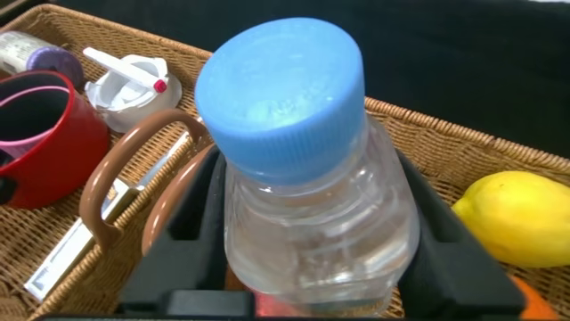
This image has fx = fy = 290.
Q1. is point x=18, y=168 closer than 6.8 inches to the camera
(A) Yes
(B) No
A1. (B) No

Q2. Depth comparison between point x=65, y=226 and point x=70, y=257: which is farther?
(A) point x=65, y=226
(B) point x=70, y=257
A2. (A) point x=65, y=226

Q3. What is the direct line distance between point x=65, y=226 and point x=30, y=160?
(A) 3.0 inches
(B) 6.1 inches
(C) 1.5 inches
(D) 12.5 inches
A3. (A) 3.0 inches

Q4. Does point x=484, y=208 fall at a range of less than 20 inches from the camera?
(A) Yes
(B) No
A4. (A) Yes

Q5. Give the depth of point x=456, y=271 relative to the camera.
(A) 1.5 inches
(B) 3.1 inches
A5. (B) 3.1 inches

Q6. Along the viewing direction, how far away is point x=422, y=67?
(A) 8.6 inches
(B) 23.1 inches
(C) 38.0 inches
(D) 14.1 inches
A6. (D) 14.1 inches

